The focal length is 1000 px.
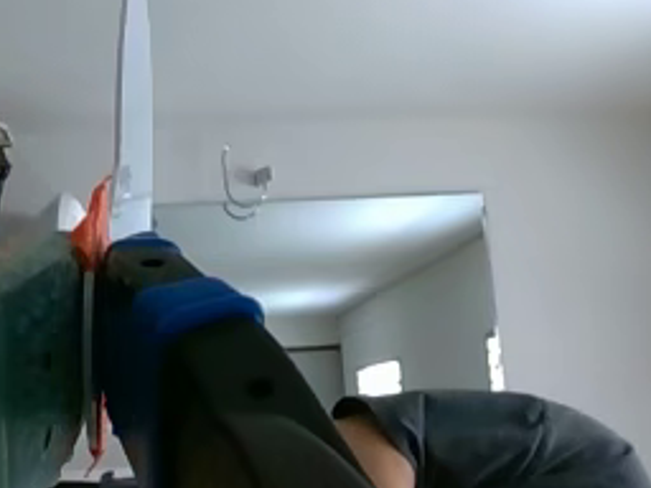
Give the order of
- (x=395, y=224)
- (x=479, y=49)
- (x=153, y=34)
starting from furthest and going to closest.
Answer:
(x=395, y=224), (x=479, y=49), (x=153, y=34)

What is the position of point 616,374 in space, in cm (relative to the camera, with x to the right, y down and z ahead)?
(71.6, 32.7, 259.6)

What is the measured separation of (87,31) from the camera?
1.993m

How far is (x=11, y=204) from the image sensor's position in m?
2.533

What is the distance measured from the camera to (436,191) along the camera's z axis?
264.1 cm

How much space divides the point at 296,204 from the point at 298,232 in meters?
0.217

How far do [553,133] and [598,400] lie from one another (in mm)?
691

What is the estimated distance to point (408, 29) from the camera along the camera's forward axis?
6.953 ft

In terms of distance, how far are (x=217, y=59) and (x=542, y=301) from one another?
104.5 centimetres

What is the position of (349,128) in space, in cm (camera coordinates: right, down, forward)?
(5.6, -30.3, 265.0)

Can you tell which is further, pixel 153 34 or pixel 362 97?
pixel 362 97

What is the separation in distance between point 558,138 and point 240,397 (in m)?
2.683

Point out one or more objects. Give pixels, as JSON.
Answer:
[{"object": "thin paddle", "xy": [133, 100]}]

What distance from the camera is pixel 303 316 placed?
359.6 centimetres

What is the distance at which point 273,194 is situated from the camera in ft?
8.565

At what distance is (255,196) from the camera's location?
8.554 feet

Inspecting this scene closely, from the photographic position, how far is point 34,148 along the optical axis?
2.557 m

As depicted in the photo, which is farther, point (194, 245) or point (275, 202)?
point (194, 245)
